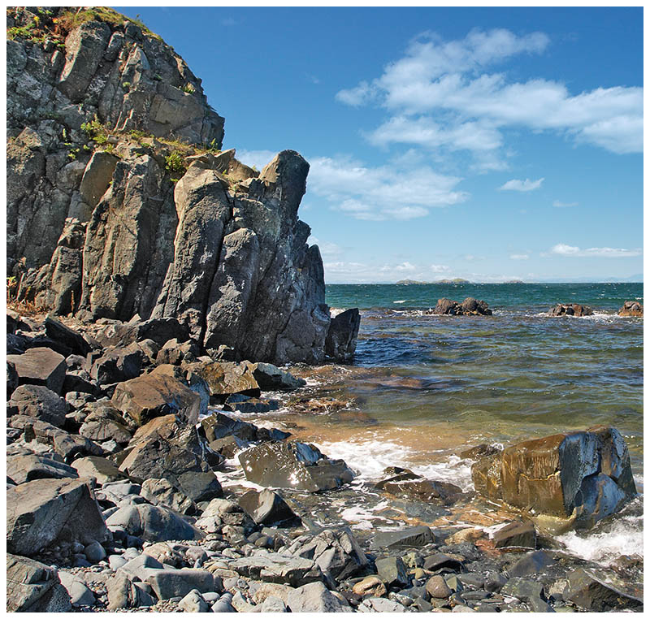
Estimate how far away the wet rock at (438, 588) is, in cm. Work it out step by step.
Opposite edges: (430, 577), (447, 598)
Actual size ≈ 32.6 cm
Size in the image = sqrt((447 - 430)^2 + (598 - 577)^2) = 27 px
Focal length ≈ 470 px
Distance = focal length * actual size / size in the image = 470 * 32.6 / 27 = 567.5 cm
